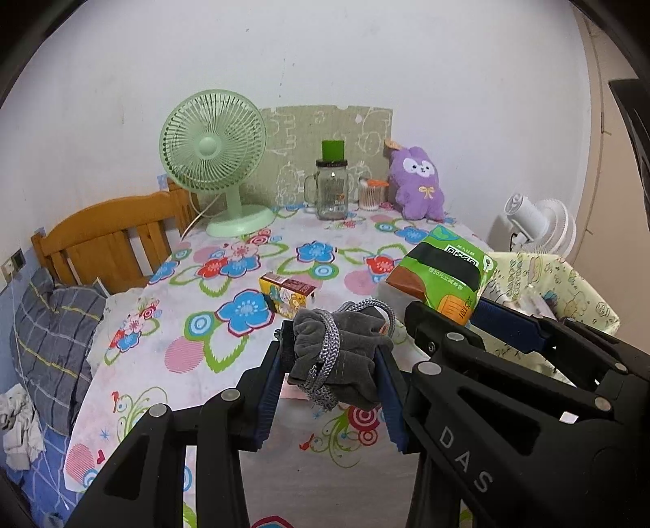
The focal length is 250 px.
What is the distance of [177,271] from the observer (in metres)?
0.407

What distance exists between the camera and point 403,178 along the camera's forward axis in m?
0.569

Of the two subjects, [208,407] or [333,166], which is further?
[333,166]

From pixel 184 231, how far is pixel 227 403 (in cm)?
70.6

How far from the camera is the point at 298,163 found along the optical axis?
615 millimetres

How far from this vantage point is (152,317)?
0.306m

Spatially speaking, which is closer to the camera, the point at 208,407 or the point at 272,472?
the point at 208,407

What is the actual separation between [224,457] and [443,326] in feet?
0.304

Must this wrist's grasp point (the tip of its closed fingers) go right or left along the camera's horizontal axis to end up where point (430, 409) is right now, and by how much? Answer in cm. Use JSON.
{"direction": "right", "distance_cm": 2.6}

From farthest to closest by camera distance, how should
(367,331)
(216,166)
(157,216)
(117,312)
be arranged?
(157,216)
(117,312)
(216,166)
(367,331)

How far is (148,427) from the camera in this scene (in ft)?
0.170

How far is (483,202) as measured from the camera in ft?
2.378

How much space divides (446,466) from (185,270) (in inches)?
18.70

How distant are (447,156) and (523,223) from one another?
323mm

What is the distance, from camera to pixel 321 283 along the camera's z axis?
370 mm

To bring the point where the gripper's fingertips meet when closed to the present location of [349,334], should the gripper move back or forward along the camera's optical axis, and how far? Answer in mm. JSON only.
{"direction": "back", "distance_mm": 19}

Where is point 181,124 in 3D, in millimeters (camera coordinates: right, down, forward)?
(-268, -292, 331)

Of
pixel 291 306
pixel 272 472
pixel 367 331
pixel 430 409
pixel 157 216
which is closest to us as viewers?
pixel 430 409

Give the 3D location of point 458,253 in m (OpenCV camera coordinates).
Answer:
(0.079, -0.018, 0.136)

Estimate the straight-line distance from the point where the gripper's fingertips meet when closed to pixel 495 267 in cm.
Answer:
11.9

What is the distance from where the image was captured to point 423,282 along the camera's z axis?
0.411 ft

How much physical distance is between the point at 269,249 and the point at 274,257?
3.2cm

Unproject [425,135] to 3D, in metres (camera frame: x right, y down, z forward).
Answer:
(0.282, -0.428, 0.590)

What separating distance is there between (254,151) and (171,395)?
0.421 meters

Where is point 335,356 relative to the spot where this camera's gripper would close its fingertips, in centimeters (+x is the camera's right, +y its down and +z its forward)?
(0.3, -0.4, -2.9)

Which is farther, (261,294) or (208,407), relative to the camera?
(261,294)

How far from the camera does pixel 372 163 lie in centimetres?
63.4
